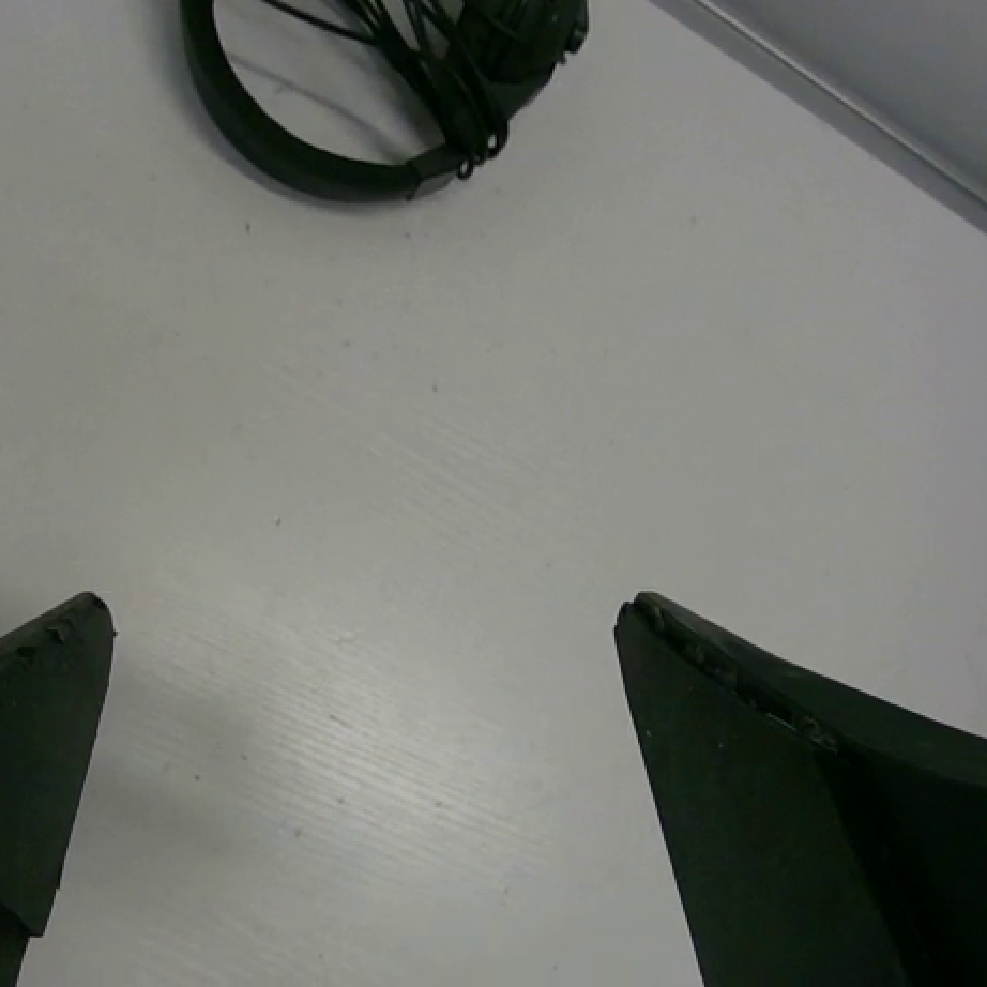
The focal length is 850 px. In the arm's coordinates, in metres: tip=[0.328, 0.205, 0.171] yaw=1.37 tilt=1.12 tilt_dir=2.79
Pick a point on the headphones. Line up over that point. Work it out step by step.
Headphones: pixel (476, 65)
Where the gripper would land: (231, 659)
Gap right in the image ≈ 0.086 m
Gap up in the image ≈ 0.238 m
Image right, in the arm's axes = (cos(yaw), sin(yaw)) = (cos(1.37), sin(1.37)) = (0.199, 0.980)
Image up, in the arm's axes = (-sin(yaw), cos(yaw)) = (-0.980, 0.199)
Move = gap right × image right + gap up × image up = 0.086 × (0.199, 0.980) + 0.238 × (-0.980, 0.199) = (-0.216, 0.132) m
New position = tip + move = (0.328, 0.205) + (-0.216, 0.132) = (0.112, 0.337) m
Distance to move = √((-0.216)² + 0.132²) = 0.253 m
Lined up to begin with (within 0.02 m)? 0.253 ≥ 0.02, so no
